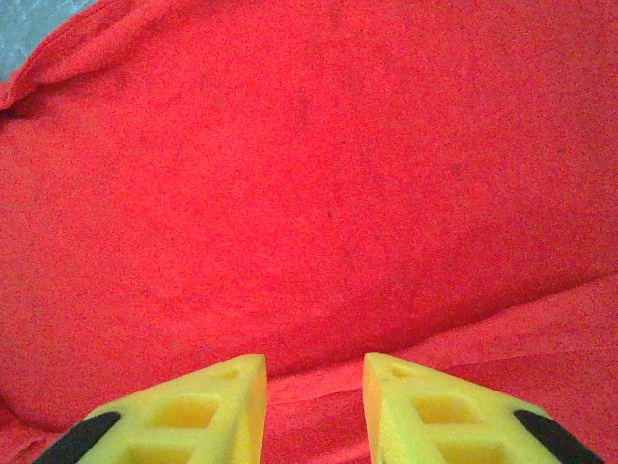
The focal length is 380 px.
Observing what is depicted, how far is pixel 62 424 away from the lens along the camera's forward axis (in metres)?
0.261

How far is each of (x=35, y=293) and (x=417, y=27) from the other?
0.312m

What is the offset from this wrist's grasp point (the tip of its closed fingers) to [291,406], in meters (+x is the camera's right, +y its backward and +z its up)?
(-0.012, -0.099, -0.056)

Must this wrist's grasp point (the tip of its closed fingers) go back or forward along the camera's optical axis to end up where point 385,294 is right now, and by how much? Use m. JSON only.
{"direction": "forward", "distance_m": 0.084}

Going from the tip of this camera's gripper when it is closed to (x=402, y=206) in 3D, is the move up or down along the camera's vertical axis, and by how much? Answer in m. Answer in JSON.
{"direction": "up", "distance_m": 0.046}

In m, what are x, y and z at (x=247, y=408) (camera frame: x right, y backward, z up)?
(-0.012, -0.070, -0.033)

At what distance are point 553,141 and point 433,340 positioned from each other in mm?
98

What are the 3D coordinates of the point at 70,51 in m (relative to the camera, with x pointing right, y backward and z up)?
(-0.174, -0.268, 0.127)

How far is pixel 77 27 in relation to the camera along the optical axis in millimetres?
263

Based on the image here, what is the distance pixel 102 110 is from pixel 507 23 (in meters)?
0.249

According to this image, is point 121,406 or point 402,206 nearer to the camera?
point 121,406

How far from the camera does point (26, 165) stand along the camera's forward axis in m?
0.290

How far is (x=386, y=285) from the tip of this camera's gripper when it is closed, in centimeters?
9.1

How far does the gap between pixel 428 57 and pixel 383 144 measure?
0.145 feet

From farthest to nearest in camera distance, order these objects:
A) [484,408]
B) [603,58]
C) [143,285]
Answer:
[143,285] → [603,58] → [484,408]

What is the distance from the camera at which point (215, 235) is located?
0.216m

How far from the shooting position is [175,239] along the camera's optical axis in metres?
0.228

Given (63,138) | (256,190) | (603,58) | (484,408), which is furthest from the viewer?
(63,138)

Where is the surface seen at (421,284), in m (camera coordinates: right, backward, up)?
(0.049, -0.171, -0.025)

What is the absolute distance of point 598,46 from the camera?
0.487 ft

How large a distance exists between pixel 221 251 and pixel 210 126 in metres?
0.074

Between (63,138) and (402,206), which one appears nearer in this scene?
(402,206)

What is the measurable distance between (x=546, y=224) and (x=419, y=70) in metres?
0.088

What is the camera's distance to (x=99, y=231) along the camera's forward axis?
254 millimetres

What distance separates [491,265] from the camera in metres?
0.160

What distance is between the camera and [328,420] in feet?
0.604

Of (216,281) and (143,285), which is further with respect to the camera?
(143,285)
